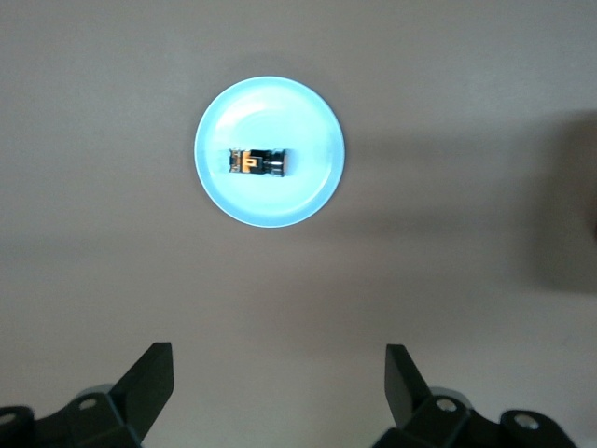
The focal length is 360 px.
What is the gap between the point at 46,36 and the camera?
0.43 m

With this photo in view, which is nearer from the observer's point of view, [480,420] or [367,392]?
[480,420]

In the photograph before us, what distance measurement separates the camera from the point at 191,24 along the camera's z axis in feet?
1.40

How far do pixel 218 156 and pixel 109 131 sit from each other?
14.3cm

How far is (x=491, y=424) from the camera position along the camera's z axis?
0.10 metres

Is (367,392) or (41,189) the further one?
(367,392)

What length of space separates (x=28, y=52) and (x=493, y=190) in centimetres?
61.3

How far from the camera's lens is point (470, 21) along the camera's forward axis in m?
0.43

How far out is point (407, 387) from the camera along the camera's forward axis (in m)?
0.12

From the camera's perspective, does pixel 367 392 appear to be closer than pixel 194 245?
No

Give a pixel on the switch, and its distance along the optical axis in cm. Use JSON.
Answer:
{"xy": [259, 163], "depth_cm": 43.2}

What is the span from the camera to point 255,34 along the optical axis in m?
0.43

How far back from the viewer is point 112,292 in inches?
20.42

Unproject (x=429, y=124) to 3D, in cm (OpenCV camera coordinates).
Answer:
(16.5, -13.3, 46.3)

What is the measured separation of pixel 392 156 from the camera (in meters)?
0.47

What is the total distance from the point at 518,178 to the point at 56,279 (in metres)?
0.66

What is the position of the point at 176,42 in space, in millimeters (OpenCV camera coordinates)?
(-150, -223, 432)

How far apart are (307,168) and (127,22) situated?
0.28 metres
